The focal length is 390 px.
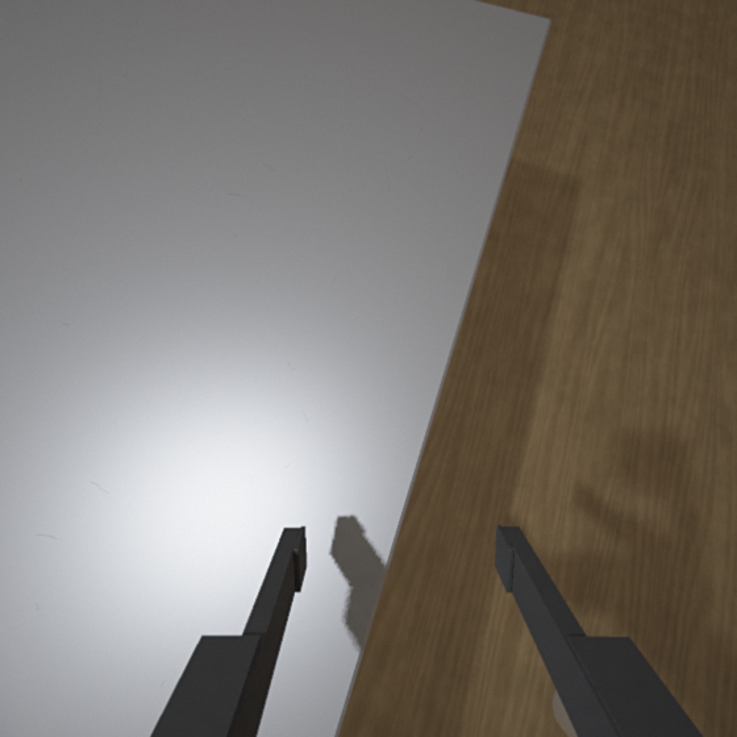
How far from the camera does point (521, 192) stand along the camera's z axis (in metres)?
1.098

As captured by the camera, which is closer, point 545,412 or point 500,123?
point 500,123

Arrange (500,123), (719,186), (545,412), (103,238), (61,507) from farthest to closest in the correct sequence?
(719,186)
(545,412)
(500,123)
(103,238)
(61,507)

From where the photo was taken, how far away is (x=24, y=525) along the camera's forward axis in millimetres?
208

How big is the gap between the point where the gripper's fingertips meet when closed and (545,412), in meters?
0.842

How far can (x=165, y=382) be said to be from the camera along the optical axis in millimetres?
233

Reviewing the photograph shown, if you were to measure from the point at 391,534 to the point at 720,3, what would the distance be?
2.141 m

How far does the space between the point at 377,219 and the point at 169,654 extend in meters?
0.275

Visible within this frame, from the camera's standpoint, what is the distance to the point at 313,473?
21.9cm

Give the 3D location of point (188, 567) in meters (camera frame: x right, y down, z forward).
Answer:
(-0.093, 0.103, 0.203)

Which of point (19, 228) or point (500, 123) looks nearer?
point (19, 228)

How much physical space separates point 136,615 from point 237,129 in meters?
0.316

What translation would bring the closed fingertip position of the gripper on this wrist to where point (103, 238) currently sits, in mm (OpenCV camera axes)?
(-190, -162, 92)

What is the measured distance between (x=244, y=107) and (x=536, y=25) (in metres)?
0.255

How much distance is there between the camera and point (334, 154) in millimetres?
286

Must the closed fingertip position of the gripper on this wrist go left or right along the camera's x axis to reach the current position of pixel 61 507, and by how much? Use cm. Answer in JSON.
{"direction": "left", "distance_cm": 17.9}

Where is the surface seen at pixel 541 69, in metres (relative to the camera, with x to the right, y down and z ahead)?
(0.548, -0.947, 1.244)

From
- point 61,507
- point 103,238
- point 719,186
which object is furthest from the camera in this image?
point 719,186

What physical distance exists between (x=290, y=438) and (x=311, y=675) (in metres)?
0.115

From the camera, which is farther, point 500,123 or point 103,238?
point 500,123

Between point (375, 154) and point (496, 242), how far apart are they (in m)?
0.850

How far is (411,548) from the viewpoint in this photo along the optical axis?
0.818 meters

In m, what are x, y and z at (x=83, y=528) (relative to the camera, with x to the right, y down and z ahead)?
(-0.151, 0.085, 0.208)

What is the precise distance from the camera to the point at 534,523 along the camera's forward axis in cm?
83.8

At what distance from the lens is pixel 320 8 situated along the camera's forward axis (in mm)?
333

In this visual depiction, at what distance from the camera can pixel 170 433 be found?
224 millimetres
